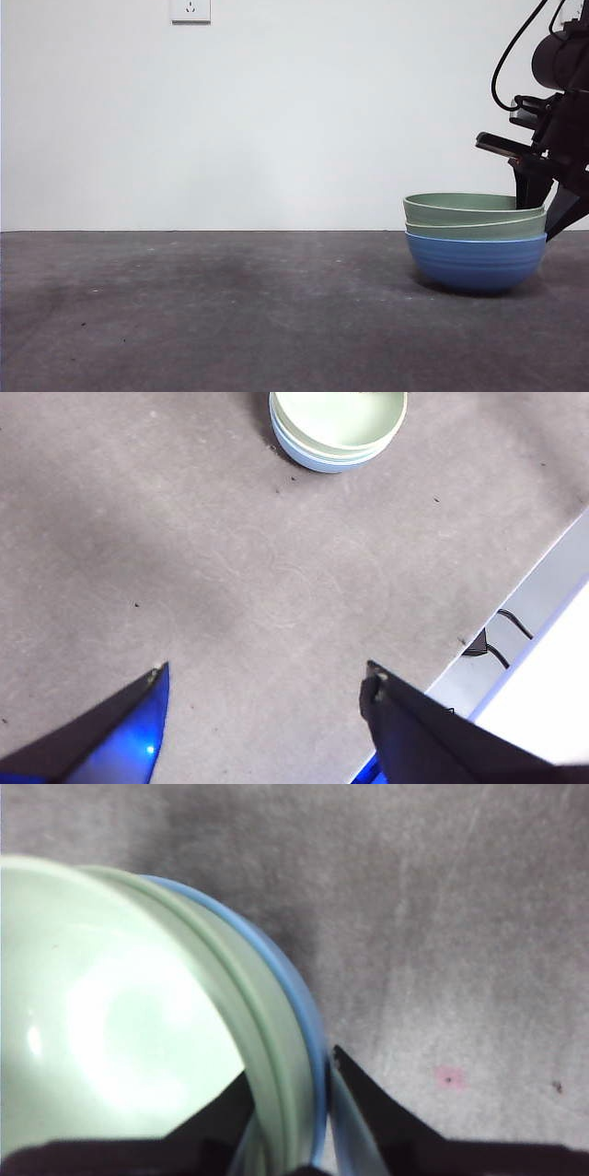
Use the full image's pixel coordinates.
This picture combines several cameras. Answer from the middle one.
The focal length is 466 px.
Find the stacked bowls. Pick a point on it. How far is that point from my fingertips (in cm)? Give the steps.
Where the fingertips would meet: at (266, 678), depth ≈ 13.3 cm
Stacked bowls: at (327, 408), depth ≈ 51.3 cm
Ahead = object depth − fingertip depth = 51.3 − 13.3 = 38.0 cm
Right of the fingertips ≈ 6.7 cm
Down from the fingertips ≈ -22.0 cm
Total distance = √(ahead² + right² + down²) = √(38.0² + 6.7² + (-22.0)²) = 44.4 cm
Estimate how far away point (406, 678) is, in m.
0.463
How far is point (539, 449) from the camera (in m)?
0.582
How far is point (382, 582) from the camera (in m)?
0.494
